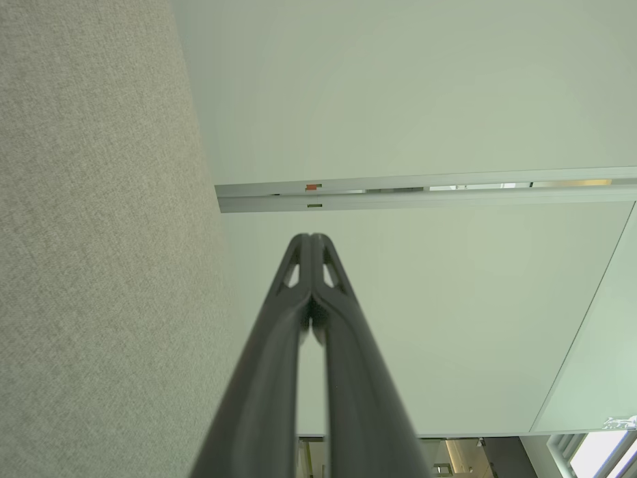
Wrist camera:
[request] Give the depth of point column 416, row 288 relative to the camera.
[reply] about 91.0 centimeters
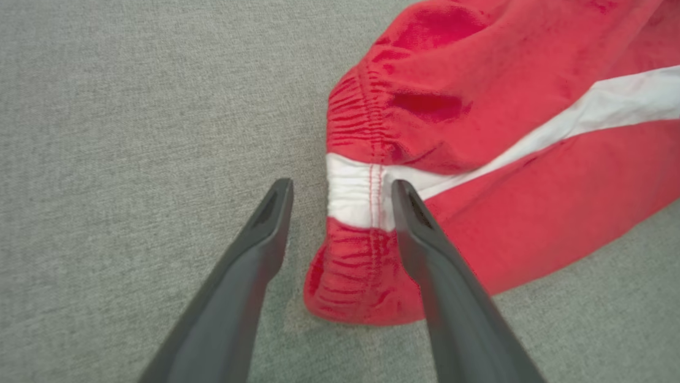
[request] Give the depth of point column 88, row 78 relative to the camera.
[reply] about 14.5 centimeters
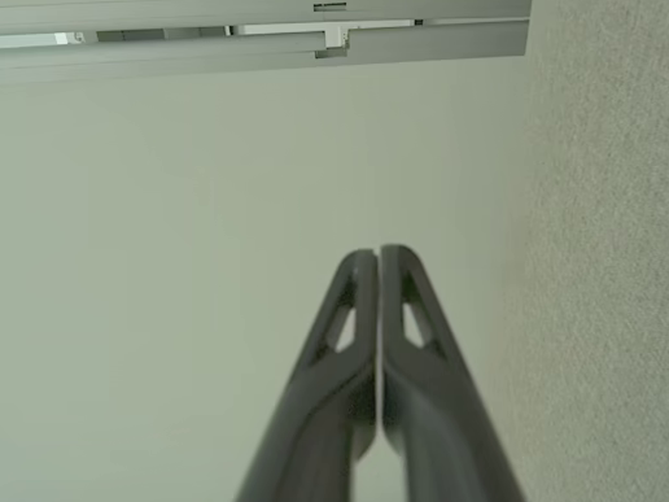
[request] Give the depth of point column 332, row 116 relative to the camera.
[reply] about 75.7 centimeters
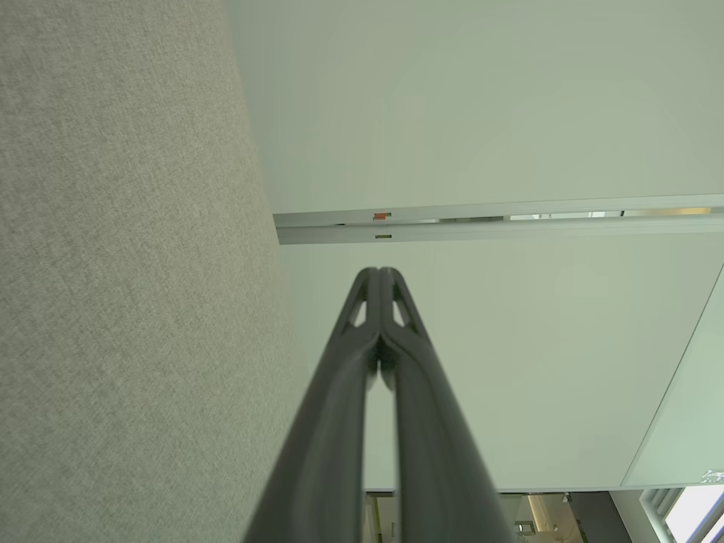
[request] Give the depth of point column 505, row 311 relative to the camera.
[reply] about 86.5 centimeters
